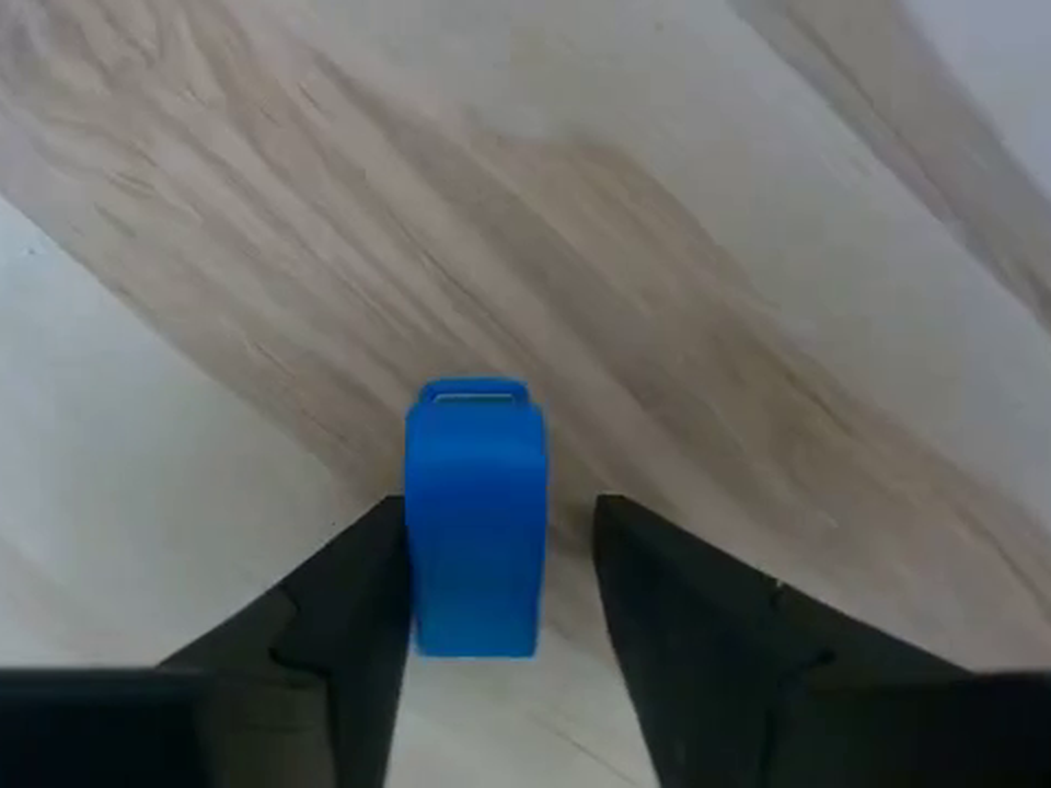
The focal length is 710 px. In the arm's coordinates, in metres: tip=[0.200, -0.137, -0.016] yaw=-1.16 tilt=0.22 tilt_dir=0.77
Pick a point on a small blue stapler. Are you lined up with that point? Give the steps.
Small blue stapler: at (476, 515)
Where the gripper would land: (510, 524)
Gap right in the picture ≈ -0.004 m
Gap up in the picture ≈ 0.007 m
Picture right, in the arm's axes = (cos(yaw), sin(yaw)) = (cos(-1.16), sin(-1.16)) = (0.399, -0.917)
Picture up, in the arm's axes = (-sin(yaw), cos(yaw)) = (0.917, 0.399)
Move = gap right × picture right + gap up × picture up = -0.004 × (0.399, -0.917) + 0.007 × (0.917, 0.399) = (0.005, 0.006) m
Target = tip + move = (0.200, -0.137) + (0.005, 0.006) = (0.205, -0.131) m
Distance to move = √(0.005² + 0.006²) = 0.008 m
Lined up (within 0.02 m)? 0.008 < 0.02, so yes
